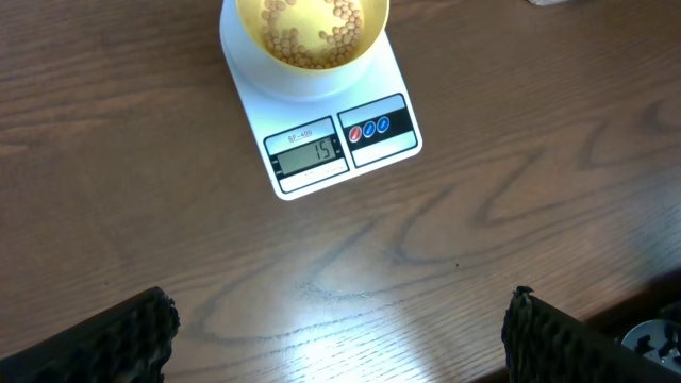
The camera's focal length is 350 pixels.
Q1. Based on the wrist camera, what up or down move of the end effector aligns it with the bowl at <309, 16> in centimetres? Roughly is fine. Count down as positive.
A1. -8

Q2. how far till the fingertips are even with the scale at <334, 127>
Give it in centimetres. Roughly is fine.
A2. 25

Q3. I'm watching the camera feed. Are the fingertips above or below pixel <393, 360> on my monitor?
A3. above

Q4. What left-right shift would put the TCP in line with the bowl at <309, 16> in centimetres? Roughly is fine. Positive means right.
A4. -3

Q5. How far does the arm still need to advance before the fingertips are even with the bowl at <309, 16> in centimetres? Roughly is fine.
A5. 27

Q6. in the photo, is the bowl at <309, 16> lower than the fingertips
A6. no

